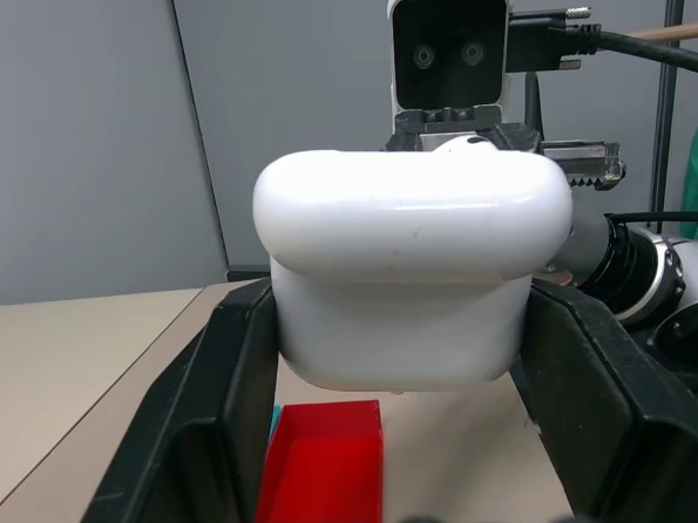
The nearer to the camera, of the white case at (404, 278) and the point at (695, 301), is the white case at (404, 278).
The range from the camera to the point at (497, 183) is 7.0 centimetres.
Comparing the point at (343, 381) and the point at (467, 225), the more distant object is the point at (343, 381).
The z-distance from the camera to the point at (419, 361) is 8.9 centimetres.
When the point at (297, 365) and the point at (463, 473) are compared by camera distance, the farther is the point at (463, 473).
